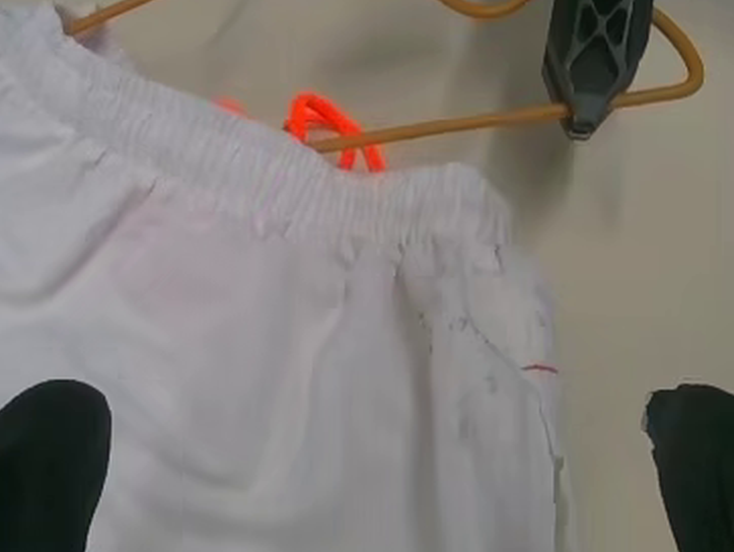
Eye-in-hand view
**From where this photo was taken, how far away is the surface at x=406, y=335 in m?**
It's about 0.229m away.

**Please estimate how far the waistband located at x=274, y=165 lies from the surface at x=708, y=538. Report lengths in m. It may not be in the frame, in which case answer "skip".**
Around 0.218m.

**Tell me the distance between the surface at x=78, y=177 and the surface at x=495, y=250. Report lengths in m.**
About 0.141m.

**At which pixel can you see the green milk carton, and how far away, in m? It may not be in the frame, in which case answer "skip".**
skip

